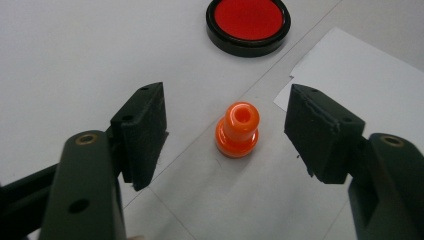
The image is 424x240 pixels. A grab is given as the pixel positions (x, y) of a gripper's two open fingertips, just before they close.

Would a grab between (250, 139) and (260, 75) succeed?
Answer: No

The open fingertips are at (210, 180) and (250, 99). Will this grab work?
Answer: Yes

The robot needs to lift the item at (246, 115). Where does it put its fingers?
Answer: [[197, 126], [274, 152]]

